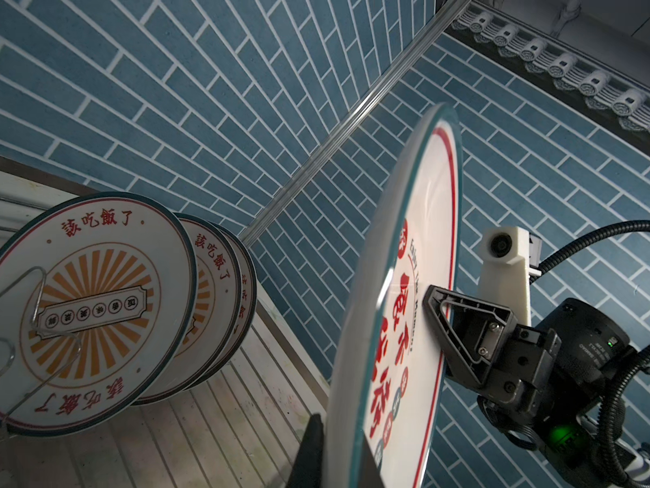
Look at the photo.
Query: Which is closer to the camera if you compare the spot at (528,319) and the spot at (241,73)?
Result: The spot at (528,319)
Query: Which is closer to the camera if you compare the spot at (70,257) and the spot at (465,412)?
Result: The spot at (70,257)
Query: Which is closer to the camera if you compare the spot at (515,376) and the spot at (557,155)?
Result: The spot at (515,376)
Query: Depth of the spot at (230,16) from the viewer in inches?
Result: Around 19.5 inches
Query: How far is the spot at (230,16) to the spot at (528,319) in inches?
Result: Around 23.5 inches
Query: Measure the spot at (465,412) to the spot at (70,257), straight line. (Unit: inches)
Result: Around 29.4 inches
